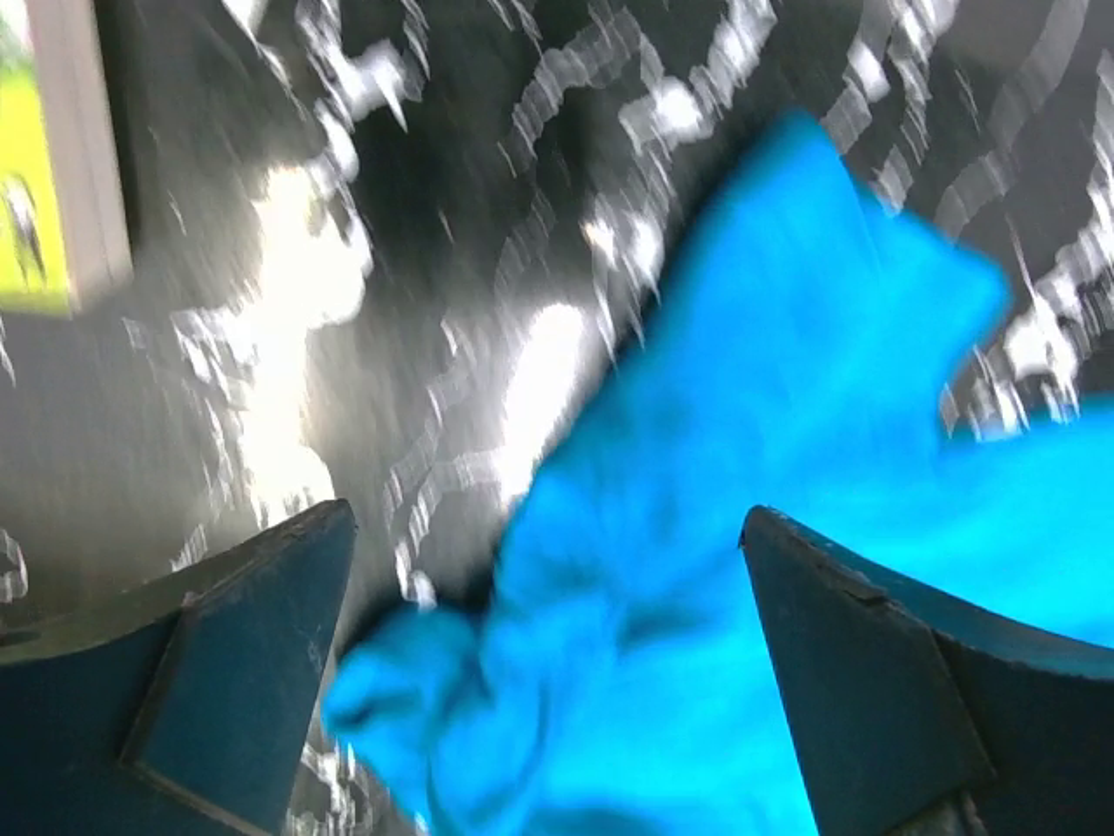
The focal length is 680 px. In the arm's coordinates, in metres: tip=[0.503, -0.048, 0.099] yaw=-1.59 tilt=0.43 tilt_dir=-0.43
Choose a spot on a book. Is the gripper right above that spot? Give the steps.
Book: at (63, 227)
Spot straight below the gripper: (509, 374)
Offset right in the image ≈ -0.104 m
Offset up in the image ≈ 0.054 m
Image right, in the arm's axes = (cos(yaw), sin(yaw)) = (cos(-1.59), sin(-1.59)) = (-0.019, -1.000)
Image up, in the arm's axes = (-sin(yaw), cos(yaw)) = (1.000, -0.019)
Move = offset right × image right + offset up × image up = -0.104 × (-0.019, -1.000) + 0.054 × (1.000, -0.019) = (0.056, 0.103) m
New position = tip + move = (0.503, -0.048) + (0.056, 0.103) = (0.559, 0.055) m
Distance to move = √(0.056² + 0.103²) = 0.117 m
Lined up (within 0.02 m)? 0.117 ≥ 0.02, so no
